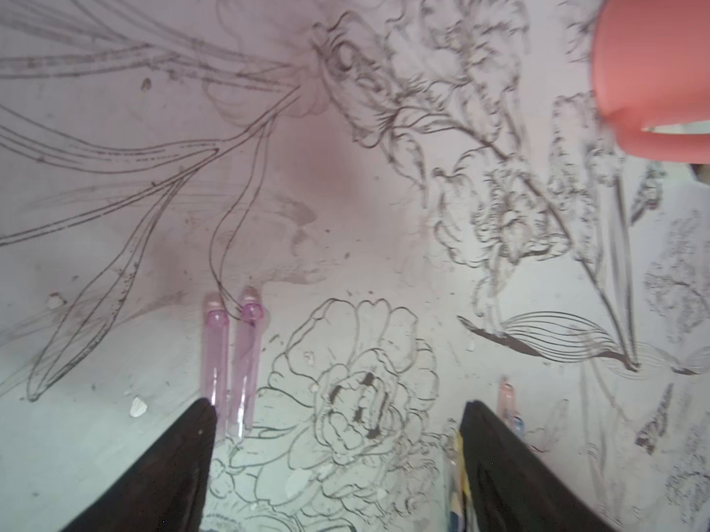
Looking down the gripper's axis, the fingertips are behind the watering can at column 702, row 72 by 5.8 inches.
In the plane at right angles to the fingers, the tool must move to align with the watering can at column 702, row 72 by 8.2 inches to the right and 3.1 inches up.
